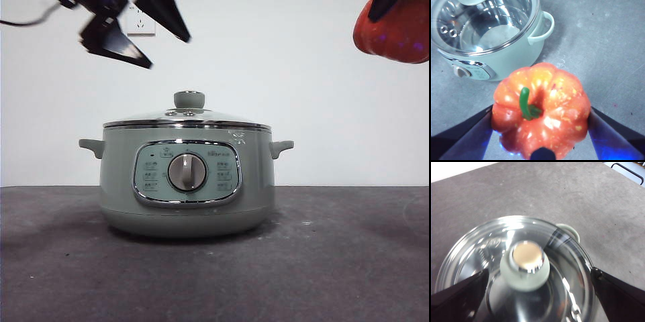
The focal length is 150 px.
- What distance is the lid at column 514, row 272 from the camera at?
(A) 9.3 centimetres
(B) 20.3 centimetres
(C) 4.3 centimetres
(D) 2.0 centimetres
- B
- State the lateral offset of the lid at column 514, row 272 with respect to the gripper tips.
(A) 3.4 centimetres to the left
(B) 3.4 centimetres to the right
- A
